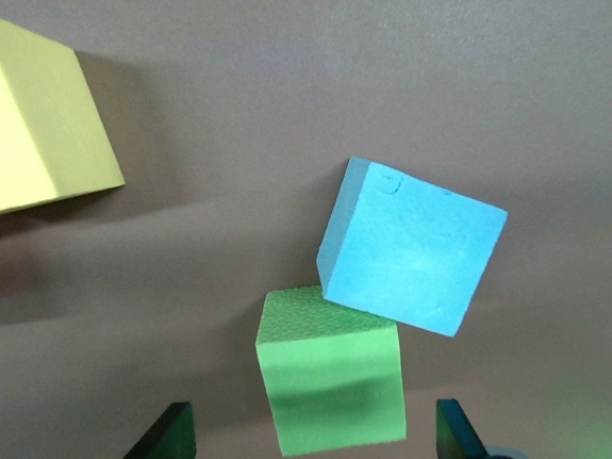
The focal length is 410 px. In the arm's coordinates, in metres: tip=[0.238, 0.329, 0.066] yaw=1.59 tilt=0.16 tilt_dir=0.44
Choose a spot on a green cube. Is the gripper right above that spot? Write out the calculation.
Green cube: pixel (331, 373)
Where the gripper would land: (315, 392)
Gap right in the picture ≈ 0.006 m
Gap up in the picture ≈ 0.008 m
Picture right, in the arm's axes = (cos(yaw), sin(yaw)) = (cos(1.59), sin(1.59)) = (-0.019, 1.000)
Picture up, in the arm's axes = (-sin(yaw), cos(yaw)) = (-1.000, -0.019)
Move = gap right × picture right + gap up × picture up = 0.006 × (-0.019, 1.000) + 0.008 × (-1.000, -0.019) = (-0.008, 0.006) m
Target = tip + move = (0.238, 0.329) + (-0.008, 0.006) = (0.230, 0.335) m
Distance to move = √((-0.008)² + 0.006²) = 0.010 m
Lined up (within 0.02 m)? 0.010 < 0.02, so yes
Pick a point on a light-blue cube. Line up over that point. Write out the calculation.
Light-blue cube: pixel (414, 245)
Where the gripper would land: (315, 392)
Gap right in the picture ≈ 0.041 m
Gap up in the picture ≈ 0.061 m
Picture right, in the arm's axes = (cos(yaw), sin(yaw)) = (cos(1.59), sin(1.59)) = (-0.019, 1.000)
Picture up, in the arm's axes = (-sin(yaw), cos(yaw)) = (-1.000, -0.019)
Move = gap right × picture right + gap up × picture up = 0.041 × (-0.019, 1.000) + 0.061 × (-1.000, -0.019) = (-0.062, 0.040) m
Target = tip + move = (0.238, 0.329) + (-0.062, 0.040) = (0.176, 0.369) m
Distance to move = √((-0.062)² + 0.040²) = 0.074 m
Lined up before moving (within 0.02 m)? 0.074 ≥ 0.02, so no
